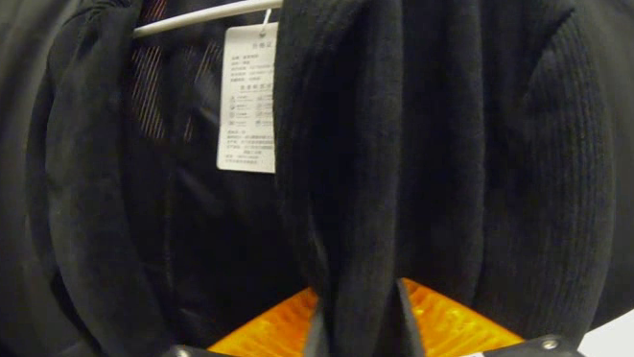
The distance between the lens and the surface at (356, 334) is 102 mm.
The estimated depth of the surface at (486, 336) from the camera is 73 mm.
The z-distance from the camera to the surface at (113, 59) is 130 mm.
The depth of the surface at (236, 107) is 165 mm.
